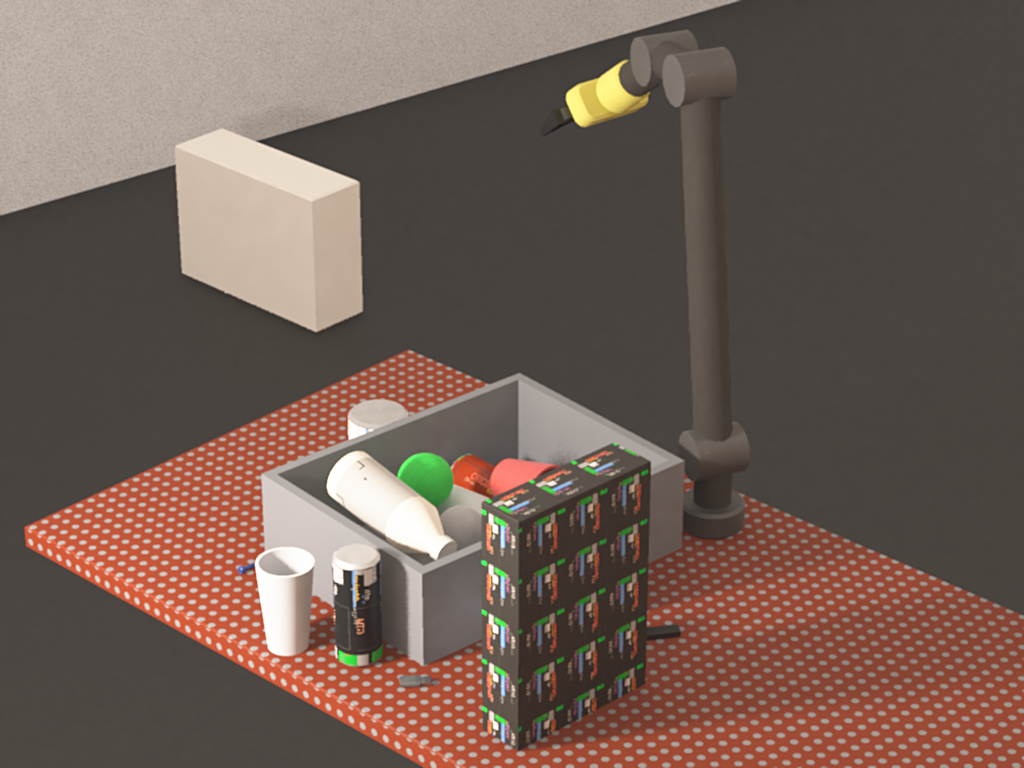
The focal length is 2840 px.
Prompt: How far does the can @ (357,605) lie from the point of view of this shot?
[a] 10.3 ft
[b] 6.4 ft
Response: a

Prompt: depth from camera for the surface at (671,443)
[a] 7.6 ft
[b] 26.2 ft
[c] 11.5 ft
[d] 17.4 ft
Response: d

Prompt: Need depth of the cup @ (286,598) from the camera.
[a] 33.0 ft
[b] 10.4 ft
[c] 5.8 ft
[d] 18.5 ft
Response: b

Prompt: Determine the additional camera distance of the surface at (1020,503) over the surface at (641,100).
[a] 5.0 ft
[b] 8.0 ft
Response: a

Prompt: Depth reading at the ball @ (462,525)?
[a] 66.4 ft
[b] 36.1 ft
[c] 19.6 ft
[d] 10.7 ft
Response: d

